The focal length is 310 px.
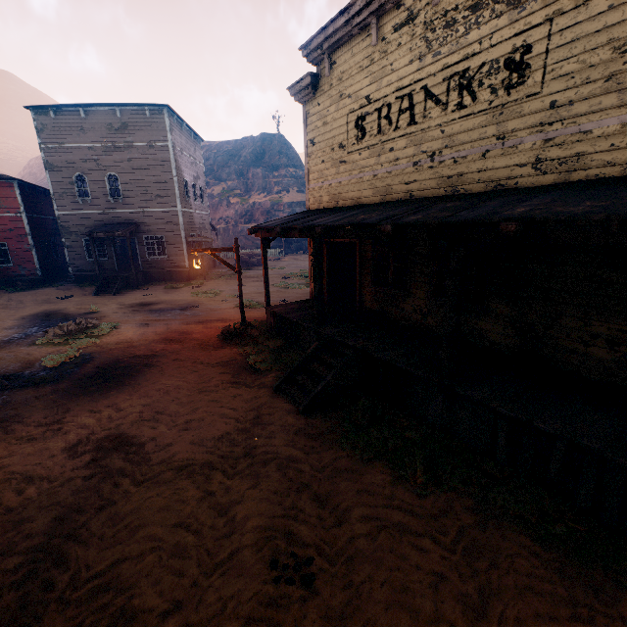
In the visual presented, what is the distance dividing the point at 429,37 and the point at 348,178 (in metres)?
3.54

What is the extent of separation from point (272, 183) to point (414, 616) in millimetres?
54242

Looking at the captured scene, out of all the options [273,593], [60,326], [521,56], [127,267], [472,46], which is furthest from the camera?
[127,267]

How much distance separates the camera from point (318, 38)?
29.0 ft

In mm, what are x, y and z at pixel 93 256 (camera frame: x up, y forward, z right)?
(3645, 19938, -13987)

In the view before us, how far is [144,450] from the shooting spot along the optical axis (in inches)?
218

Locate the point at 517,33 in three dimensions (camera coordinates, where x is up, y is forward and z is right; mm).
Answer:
(4733, 5305, 3456)

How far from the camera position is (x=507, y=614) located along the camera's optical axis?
3.07 metres

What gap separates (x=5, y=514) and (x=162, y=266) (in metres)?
19.9

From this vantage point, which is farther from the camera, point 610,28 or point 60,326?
point 60,326

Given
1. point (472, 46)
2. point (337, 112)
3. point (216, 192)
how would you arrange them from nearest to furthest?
point (472, 46) < point (337, 112) < point (216, 192)

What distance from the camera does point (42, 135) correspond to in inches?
771

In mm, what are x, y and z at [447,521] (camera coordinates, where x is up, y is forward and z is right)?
(-2669, 4020, 1715)

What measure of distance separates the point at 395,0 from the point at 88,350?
12810 millimetres

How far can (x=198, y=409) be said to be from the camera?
6746 millimetres

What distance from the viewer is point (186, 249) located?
2208cm

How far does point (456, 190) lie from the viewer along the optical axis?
667 centimetres

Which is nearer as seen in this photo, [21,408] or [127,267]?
[21,408]

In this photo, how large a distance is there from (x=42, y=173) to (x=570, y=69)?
328 feet

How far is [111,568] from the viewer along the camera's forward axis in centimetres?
363

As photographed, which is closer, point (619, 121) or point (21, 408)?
point (619, 121)

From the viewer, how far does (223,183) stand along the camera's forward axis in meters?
53.3

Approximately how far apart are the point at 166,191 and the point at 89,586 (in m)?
22.0
